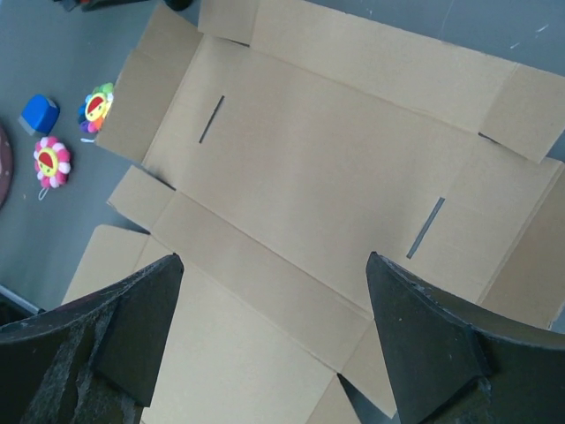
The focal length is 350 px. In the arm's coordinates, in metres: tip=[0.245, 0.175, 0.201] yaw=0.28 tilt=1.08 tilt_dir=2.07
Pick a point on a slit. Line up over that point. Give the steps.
Slit: pixel (440, 202)
Going straight down, the gripper lands at: (351, 268)
Gap right in the picture ≈ 0.079 m
Gap up in the picture ≈ 0.056 m
Picture right, in the arm's axes = (cos(yaw), sin(yaw)) = (cos(0.28), sin(0.28)) = (0.961, 0.276)
Picture up, in the arm's axes = (-sin(yaw), cos(yaw)) = (-0.276, 0.961)
Move = gap right * picture right + gap up * picture up = 0.079 * (0.961, 0.276) + 0.056 * (-0.276, 0.961) = (0.060, 0.076) m
Target = tip + move = (0.245, 0.175) + (0.060, 0.076) = (0.305, 0.251) m
Length of the move = sqrt(0.060^2 + 0.076^2) = 0.097 m
Lined up before the move (within 0.02 m)? 0.097 >= 0.02, so no
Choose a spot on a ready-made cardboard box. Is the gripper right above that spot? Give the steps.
Ready-made cardboard box: pixel (319, 146)
Going straight down, the gripper lands at: (351, 268)
Gap right in the picture ≈ -0.027 m
Gap up in the picture ≈ 0.121 m
Picture right, in the arm's axes = (cos(yaw), sin(yaw)) = (cos(0.28), sin(0.28)) = (0.961, 0.276)
Picture up, in the arm's axes = (-sin(yaw), cos(yaw)) = (-0.276, 0.961)
Move = gap right * picture right + gap up * picture up = -0.027 * (0.961, 0.276) + 0.121 * (-0.276, 0.961) = (-0.059, 0.109) m
Target = tip + move = (0.245, 0.175) + (-0.059, 0.109) = (0.186, 0.284) m
Length of the move = sqrt((-0.059)^2 + 0.109^2) = 0.124 m
Lined up (within 0.02 m)? 0.124 >= 0.02, so no
